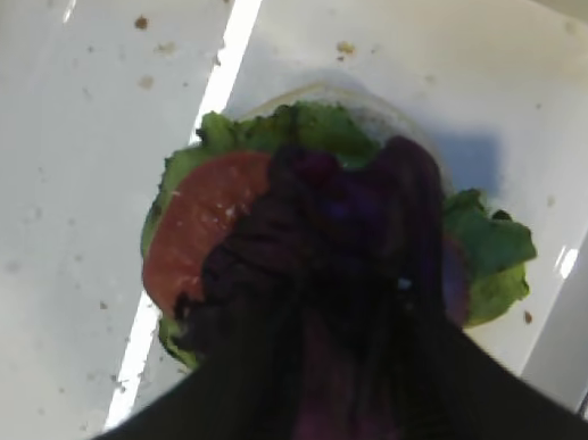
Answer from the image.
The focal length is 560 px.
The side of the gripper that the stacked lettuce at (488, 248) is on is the right.
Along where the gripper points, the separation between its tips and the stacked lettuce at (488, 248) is 1.1 in.
